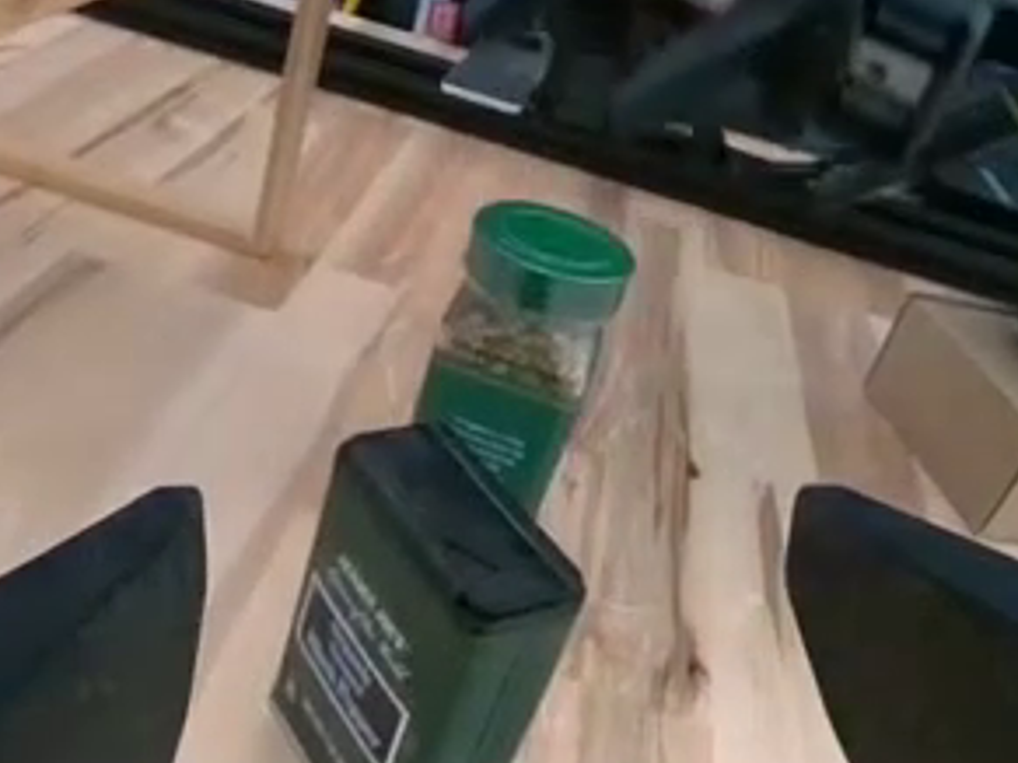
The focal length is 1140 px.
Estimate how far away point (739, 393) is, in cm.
47.8
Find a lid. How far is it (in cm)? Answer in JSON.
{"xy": [547, 257], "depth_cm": 29.8}
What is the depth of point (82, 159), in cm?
54.3
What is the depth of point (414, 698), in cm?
23.2
